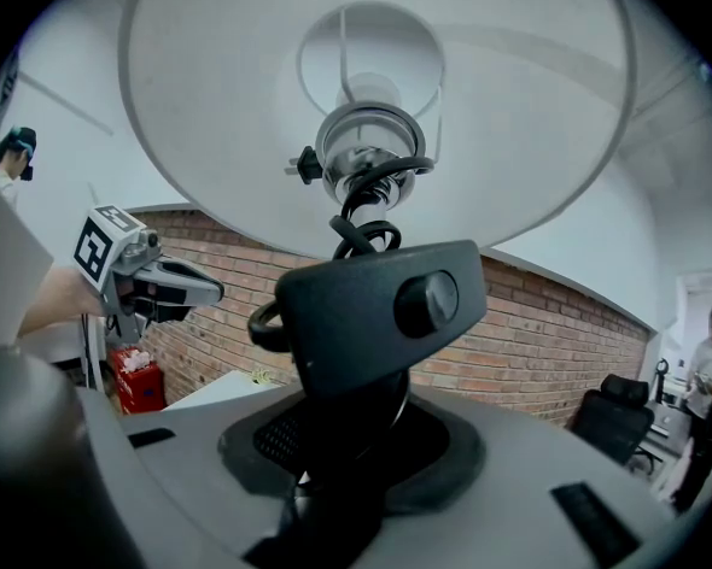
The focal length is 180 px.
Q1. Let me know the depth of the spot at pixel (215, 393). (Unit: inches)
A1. Roughly 18.9 inches.

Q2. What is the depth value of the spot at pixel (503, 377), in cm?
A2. Roughly 62.2 centimeters.

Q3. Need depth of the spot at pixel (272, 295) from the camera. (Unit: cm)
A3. Roughly 69.1 centimeters.

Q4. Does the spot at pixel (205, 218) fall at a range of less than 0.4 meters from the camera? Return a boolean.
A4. False

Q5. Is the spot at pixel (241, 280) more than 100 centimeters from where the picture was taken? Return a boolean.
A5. False

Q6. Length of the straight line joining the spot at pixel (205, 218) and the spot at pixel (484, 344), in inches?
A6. Roughly 55.5 inches.

